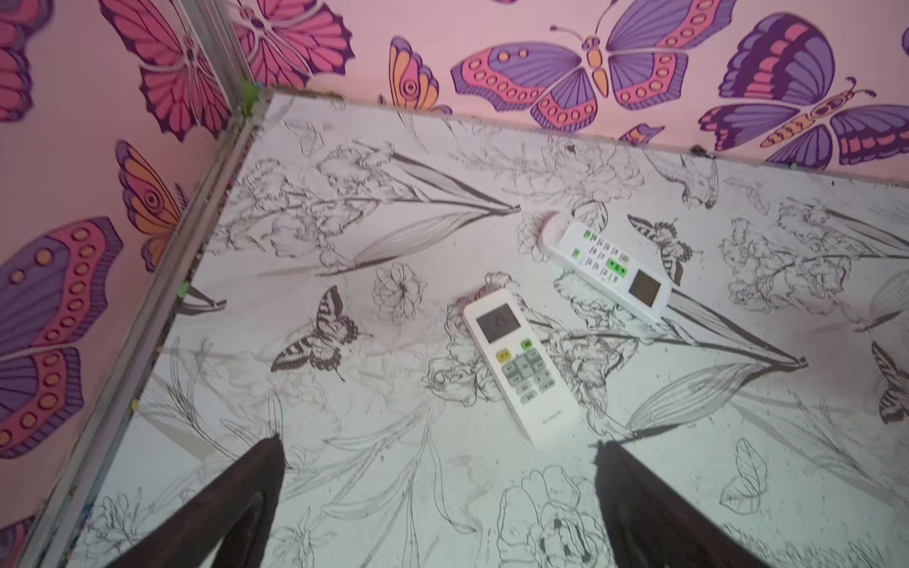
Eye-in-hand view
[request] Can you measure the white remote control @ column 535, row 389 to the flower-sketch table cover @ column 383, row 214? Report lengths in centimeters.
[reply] about 23.6 cm
